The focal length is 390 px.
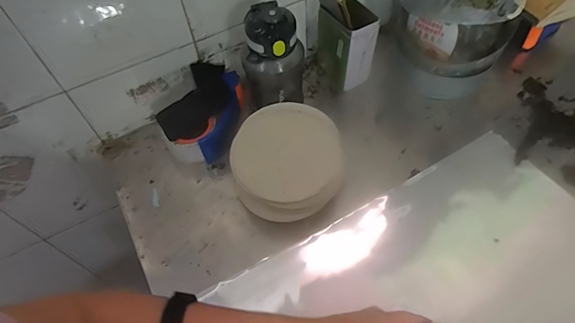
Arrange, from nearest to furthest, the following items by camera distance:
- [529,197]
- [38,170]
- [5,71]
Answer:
[5,71] < [529,197] < [38,170]

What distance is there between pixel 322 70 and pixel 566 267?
48.4 cm

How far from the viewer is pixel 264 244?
1.749 ft

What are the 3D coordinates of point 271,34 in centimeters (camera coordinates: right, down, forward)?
(-2.1, -16.8, 50.8)

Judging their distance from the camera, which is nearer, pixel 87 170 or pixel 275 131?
pixel 275 131

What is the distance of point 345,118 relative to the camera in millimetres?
665

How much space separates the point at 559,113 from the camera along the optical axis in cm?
63.7

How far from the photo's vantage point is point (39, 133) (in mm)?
584

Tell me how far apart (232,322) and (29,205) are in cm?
50.8

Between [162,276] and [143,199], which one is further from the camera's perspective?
[143,199]

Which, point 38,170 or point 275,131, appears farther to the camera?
point 38,170

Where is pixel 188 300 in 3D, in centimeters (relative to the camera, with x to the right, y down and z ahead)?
(-9.9, 14.0, 38.6)

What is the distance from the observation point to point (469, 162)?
22.70 inches

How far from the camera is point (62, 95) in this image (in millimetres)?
562

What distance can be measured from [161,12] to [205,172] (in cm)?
34.1

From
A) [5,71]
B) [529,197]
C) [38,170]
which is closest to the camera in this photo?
[5,71]

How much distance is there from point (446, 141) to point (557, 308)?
27.4 centimetres

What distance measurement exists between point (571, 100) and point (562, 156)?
12.8 cm

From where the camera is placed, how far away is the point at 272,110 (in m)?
0.581

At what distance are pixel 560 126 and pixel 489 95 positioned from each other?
0.382 ft

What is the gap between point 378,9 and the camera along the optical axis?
74.9 centimetres

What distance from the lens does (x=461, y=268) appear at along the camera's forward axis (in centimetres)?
54.9

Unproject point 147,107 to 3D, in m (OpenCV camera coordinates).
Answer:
(-0.233, -0.089, 0.643)
